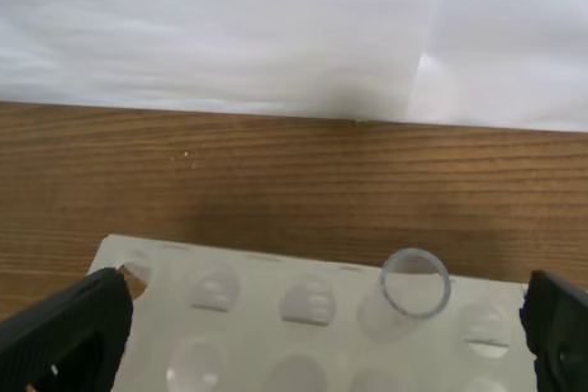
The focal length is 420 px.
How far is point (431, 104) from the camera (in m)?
0.28
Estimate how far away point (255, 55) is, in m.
0.26
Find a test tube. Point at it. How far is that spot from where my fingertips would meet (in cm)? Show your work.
Where the fingertips would meet: pixel (329, 291), depth ≈ 9.8 cm
Test tube: pixel (409, 294), depth ≈ 13.8 cm
Ahead = object depth - fingertip depth = 13.8 - 9.8 = 4.0 cm
Right of the fingertips ≈ 2.7 cm
Down from the fingertips ≈ 1.4 cm
Total distance = sqrt(ahead^2 + right^2 + down^2) = sqrt(4.0^2 + 2.7^2 + 1.4^2) = 5.0 cm
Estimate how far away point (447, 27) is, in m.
0.23
